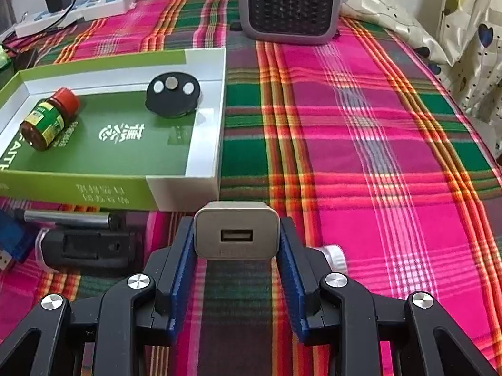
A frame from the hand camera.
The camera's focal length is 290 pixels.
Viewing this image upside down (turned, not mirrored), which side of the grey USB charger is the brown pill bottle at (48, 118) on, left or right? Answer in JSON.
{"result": "right"}

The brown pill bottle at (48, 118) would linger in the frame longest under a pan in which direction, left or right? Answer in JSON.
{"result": "left"}

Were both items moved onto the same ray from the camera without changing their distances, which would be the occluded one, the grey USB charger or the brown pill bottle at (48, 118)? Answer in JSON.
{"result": "the brown pill bottle"}

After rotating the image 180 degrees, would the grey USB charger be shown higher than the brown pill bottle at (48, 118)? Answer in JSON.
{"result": "yes"}

